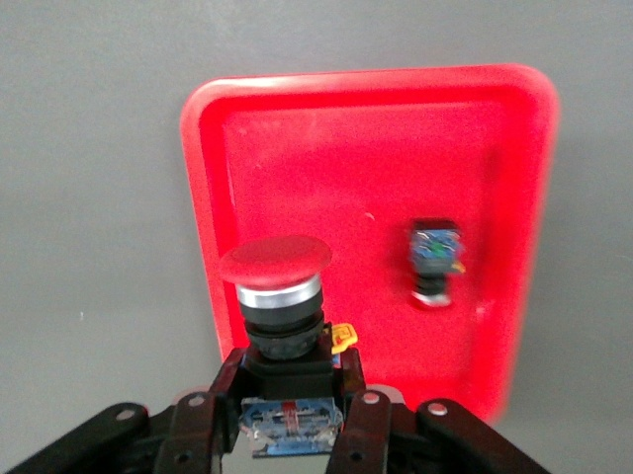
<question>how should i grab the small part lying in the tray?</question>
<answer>gently, by its dark body</answer>
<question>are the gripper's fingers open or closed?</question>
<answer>closed around an object</answer>
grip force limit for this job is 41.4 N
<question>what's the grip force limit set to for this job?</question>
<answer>the grip force limit is 41.4 N.</answer>
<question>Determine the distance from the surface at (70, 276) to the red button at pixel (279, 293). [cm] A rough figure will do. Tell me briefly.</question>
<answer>Around 31 cm.</answer>
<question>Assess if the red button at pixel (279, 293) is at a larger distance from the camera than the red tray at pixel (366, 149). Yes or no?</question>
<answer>no</answer>
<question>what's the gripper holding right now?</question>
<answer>a red mushroom-head push button</answer>
